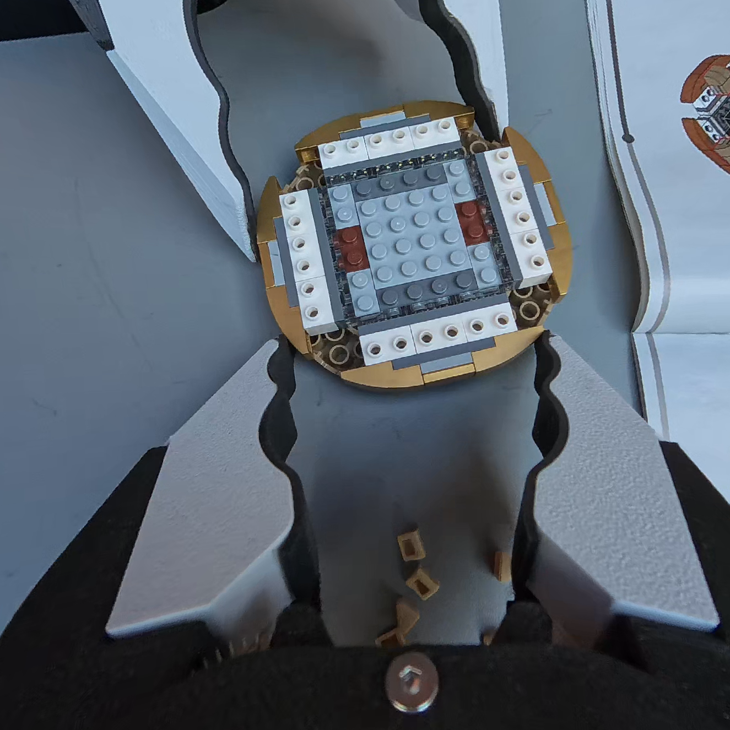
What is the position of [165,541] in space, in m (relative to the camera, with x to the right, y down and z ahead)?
(-0.031, 0.028, 0.074)

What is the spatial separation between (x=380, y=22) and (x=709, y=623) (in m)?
0.232

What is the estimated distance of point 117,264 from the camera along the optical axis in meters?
0.172

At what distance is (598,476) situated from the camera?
0.076 m

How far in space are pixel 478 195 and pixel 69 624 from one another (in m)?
0.146

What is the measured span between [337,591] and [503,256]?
117 millimetres

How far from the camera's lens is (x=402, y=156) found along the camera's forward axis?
15.3cm

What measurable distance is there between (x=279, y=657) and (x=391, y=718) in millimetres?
15

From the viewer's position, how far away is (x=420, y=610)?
0.133 metres

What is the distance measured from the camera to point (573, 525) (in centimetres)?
6.8

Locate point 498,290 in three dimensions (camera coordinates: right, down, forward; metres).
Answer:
(0.044, -0.024, 0.139)

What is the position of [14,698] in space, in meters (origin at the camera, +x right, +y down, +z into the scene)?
(-0.041, 0.040, 0.058)

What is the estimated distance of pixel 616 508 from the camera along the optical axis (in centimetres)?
7.0

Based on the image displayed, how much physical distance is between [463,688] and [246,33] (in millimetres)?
237

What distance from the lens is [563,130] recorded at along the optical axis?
0.569 ft

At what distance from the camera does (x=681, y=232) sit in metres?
0.143

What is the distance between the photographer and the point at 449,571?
135mm
